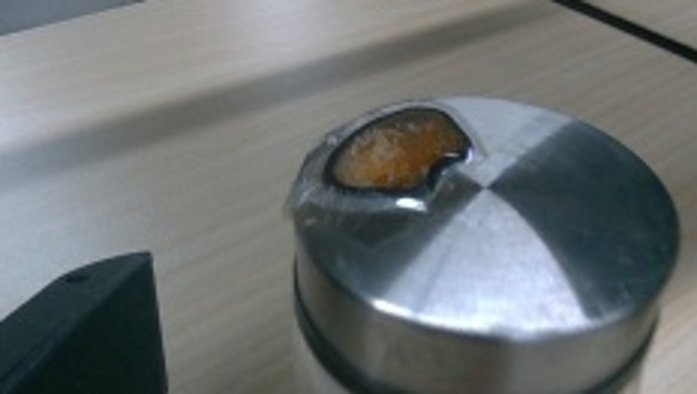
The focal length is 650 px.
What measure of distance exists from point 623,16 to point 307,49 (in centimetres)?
23.3

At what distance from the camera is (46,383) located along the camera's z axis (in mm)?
70

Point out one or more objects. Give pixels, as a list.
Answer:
- lid [485,266]

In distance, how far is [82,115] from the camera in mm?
366

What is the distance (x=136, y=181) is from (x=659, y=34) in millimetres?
349

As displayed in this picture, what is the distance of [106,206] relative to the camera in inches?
11.98

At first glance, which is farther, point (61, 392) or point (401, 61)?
point (401, 61)

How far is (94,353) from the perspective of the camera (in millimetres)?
78

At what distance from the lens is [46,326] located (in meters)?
0.075

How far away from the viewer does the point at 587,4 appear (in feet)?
1.568

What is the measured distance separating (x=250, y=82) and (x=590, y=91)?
0.201m

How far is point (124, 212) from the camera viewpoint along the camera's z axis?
0.985 ft

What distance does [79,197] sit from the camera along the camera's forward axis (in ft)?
1.017

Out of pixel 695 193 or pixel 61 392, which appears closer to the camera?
pixel 61 392

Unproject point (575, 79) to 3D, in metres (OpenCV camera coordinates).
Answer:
(0.139, -0.072, 0.393)

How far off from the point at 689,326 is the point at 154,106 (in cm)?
29.0

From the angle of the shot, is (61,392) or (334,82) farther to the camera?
(334,82)

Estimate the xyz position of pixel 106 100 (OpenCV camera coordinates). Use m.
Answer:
(-0.134, -0.053, 0.379)
